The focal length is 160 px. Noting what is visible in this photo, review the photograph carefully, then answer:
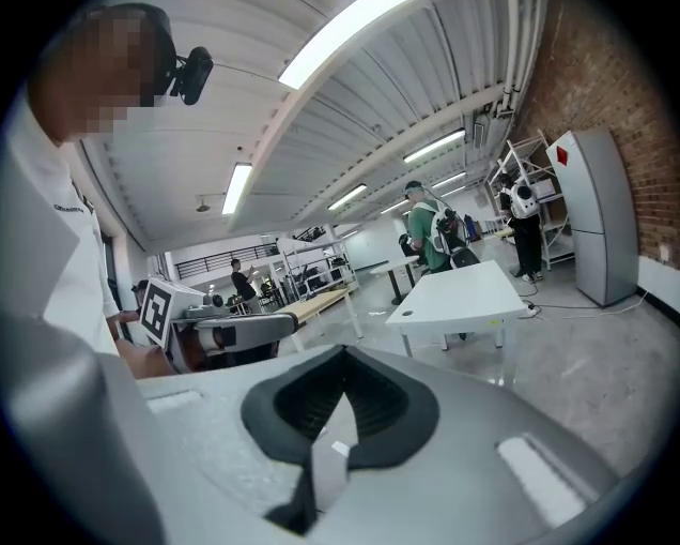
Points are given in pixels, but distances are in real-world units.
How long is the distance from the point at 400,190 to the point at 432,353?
15.901ft

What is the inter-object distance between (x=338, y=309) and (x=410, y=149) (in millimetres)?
3969

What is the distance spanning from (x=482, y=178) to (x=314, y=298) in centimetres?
634.3

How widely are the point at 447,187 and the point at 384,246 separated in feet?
9.98

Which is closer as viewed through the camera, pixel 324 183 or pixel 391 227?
pixel 324 183

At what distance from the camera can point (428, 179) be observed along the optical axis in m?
4.39

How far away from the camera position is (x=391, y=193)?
471.6cm

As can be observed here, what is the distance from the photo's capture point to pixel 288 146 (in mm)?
1785

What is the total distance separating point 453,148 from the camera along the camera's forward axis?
9.002ft

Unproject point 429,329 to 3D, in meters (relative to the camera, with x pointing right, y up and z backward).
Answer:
(0.379, -0.245, -0.621)

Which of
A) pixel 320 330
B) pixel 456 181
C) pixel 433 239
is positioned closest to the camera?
pixel 433 239

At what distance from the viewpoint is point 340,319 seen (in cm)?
334.9

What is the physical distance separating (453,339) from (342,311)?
2.76 meters

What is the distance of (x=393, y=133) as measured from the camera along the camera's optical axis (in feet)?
6.72

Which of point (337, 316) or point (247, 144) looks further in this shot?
point (337, 316)

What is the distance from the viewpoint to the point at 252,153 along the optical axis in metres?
1.64

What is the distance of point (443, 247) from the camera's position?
1240mm

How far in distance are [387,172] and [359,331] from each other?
3.58 meters

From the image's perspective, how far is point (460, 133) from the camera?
1665mm

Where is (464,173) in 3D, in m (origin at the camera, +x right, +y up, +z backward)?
(3.778, 2.996, -3.702)

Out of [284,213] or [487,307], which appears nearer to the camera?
[487,307]

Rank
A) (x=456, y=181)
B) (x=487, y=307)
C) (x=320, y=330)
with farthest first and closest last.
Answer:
(x=456, y=181) → (x=320, y=330) → (x=487, y=307)

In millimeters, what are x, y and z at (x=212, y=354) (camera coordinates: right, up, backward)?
(-131, -84, -133)
